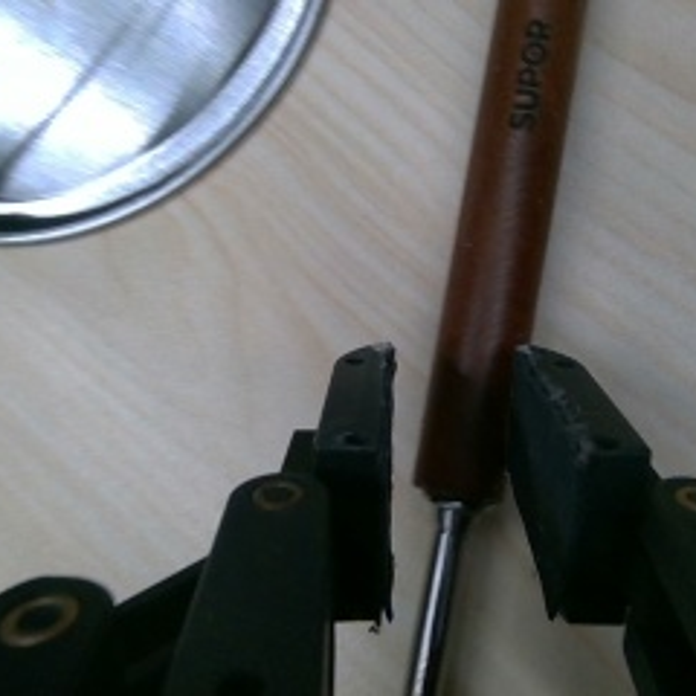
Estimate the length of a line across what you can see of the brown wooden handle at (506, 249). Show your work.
True size ≈ 1.8 cm
Opposite edges: (455, 240), (543, 256)
Size in the image = √((543 - 455)² + (256 - 240)²) = 89 px
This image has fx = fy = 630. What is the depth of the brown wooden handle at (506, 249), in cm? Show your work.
Distance = focal length · true size / size in the image = 630 · 1.8 / 89 = 12.7 cm
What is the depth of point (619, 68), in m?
0.13
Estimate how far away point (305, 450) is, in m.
0.09
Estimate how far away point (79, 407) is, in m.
0.14
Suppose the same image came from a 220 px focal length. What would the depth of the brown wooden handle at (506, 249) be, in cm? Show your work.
Distance = focal length · true size / size in the image = 220 · 1.8 / 89 = 4.4 cm
